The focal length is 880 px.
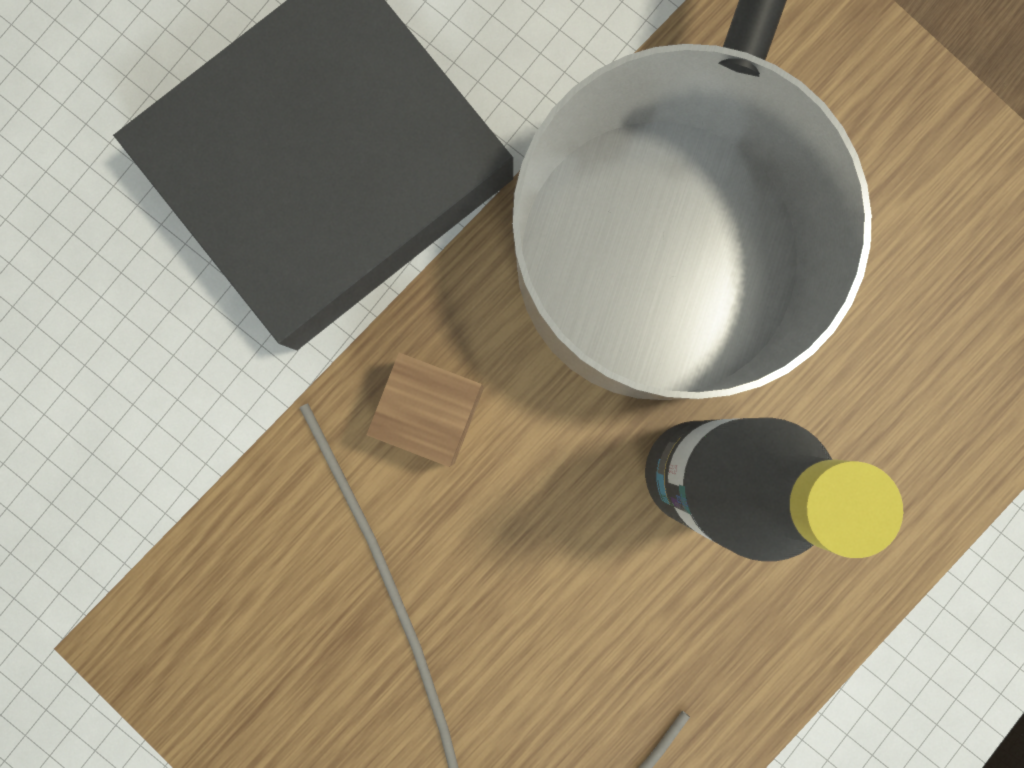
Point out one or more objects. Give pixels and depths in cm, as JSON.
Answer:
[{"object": "bottle", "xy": [770, 490], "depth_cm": 31.2}, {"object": "cube", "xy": [425, 410], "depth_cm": 45.9}]

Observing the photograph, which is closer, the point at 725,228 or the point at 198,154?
the point at 198,154

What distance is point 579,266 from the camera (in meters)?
0.51

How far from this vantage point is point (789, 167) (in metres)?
0.48

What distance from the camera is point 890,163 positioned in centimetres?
51.3

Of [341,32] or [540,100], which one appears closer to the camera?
[341,32]

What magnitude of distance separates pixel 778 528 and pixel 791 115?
0.23 metres

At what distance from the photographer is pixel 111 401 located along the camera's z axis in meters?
0.51

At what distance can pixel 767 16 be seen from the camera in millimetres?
418

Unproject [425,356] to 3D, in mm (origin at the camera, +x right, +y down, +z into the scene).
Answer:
(-50, -16, 507)

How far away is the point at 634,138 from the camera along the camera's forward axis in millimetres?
510

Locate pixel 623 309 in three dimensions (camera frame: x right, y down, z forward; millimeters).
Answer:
(64, -43, 504)

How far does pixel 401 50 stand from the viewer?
0.47 m

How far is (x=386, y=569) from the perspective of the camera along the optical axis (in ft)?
1.63

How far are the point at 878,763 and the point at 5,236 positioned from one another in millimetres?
585

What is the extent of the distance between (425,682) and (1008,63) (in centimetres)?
125.1

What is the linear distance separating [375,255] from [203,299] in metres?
0.12
